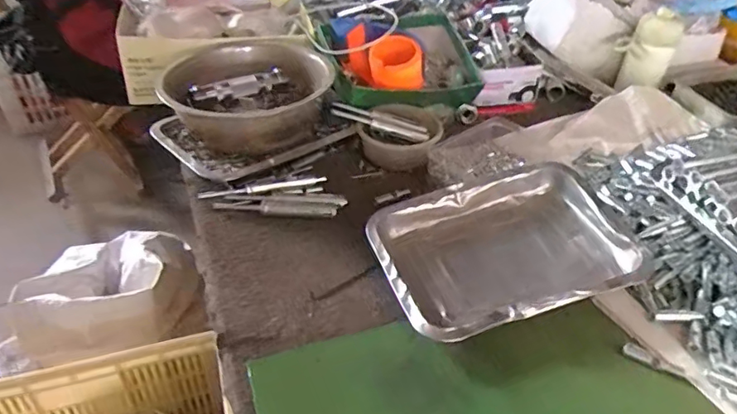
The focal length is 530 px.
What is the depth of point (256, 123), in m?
0.69
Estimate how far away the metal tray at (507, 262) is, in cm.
57.1
